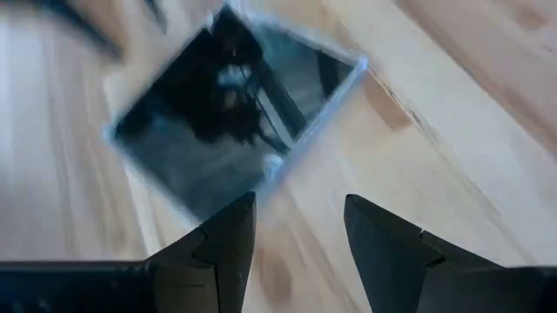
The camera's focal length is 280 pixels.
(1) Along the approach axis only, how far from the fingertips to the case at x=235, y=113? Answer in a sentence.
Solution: Looking down the gripper's axis, the fingertips are behind the case at x=235, y=113 by 10.1cm.
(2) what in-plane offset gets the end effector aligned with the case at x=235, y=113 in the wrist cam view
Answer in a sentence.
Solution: Centering the claw on the case at x=235, y=113 means moving it 4.3cm to the left and 1.8cm up.
